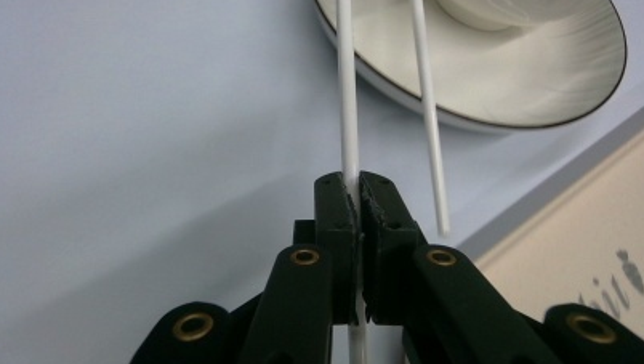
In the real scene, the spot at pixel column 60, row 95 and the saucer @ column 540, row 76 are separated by 0.251 meters, point to point.
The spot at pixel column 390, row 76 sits 0.184 meters from the camera.
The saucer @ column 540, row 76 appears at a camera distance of 0.199 meters.
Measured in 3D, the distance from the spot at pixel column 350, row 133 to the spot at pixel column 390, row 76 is 0.087 meters.
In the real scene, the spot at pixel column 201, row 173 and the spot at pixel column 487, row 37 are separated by 0.182 meters, point to point.
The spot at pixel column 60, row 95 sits 0.159 meters from the camera.
